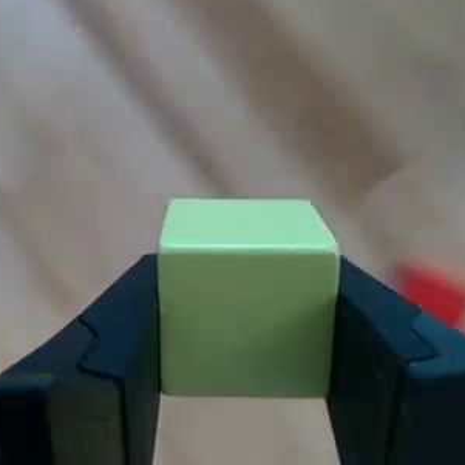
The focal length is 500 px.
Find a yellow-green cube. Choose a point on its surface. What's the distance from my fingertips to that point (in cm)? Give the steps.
Where the fingertips would meet: at (232, 272), depth ≈ 10.9 cm
Yellow-green cube: at (247, 255), depth ≈ 8.5 cm
Forward = object depth - fingertip depth = 8.5 - 10.9 = -2.4 cm
Right of the fingertips ≈ 0.0 cm
Down from the fingertips ≈ -0.7 cm
Straight-line distance = sqrt(forward^2 + right^2 + down^2) = sqrt((-2.4)^2 + 0.0^2 + (-0.7)^2) = 2.5 cm
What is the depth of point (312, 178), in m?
0.251
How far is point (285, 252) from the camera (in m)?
0.084
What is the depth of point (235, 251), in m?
0.085
